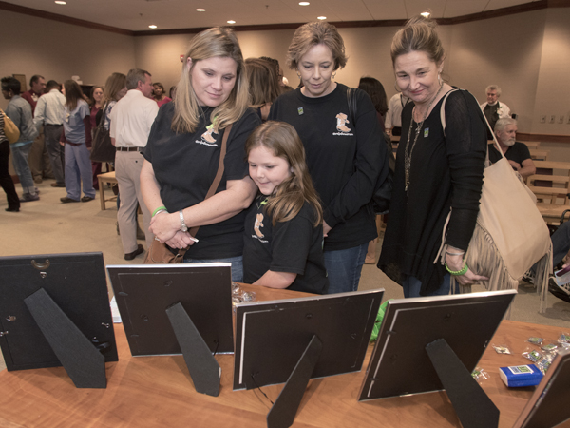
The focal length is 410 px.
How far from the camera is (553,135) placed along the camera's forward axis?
712cm

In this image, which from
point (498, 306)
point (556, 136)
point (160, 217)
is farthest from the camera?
point (556, 136)

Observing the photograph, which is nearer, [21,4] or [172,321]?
[172,321]

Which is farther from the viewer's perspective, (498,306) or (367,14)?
(367,14)

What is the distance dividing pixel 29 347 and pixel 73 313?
164mm

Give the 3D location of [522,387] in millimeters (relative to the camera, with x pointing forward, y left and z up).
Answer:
(1076, -621, -452)

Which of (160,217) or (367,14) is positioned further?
(367,14)

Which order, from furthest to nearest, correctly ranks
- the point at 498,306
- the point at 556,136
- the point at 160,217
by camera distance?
the point at 556,136 > the point at 160,217 > the point at 498,306

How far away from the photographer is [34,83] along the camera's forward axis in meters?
7.23

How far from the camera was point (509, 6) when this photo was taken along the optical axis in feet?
23.4

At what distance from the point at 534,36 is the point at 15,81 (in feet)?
26.9

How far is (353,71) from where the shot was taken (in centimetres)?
902

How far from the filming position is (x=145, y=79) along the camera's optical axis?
3.96m

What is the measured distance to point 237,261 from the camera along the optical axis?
1640mm

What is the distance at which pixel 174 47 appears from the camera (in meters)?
10.3

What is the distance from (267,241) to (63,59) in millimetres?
9184

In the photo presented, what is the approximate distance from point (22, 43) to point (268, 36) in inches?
194

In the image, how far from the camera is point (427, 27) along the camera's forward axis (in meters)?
1.38

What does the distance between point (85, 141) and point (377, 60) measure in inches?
237

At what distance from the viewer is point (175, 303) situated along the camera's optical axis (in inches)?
42.0

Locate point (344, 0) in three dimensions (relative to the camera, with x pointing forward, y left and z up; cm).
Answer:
(689, -99, 357)

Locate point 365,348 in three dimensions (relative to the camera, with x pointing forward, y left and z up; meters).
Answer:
(1.08, -0.21, -0.35)

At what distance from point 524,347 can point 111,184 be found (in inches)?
269
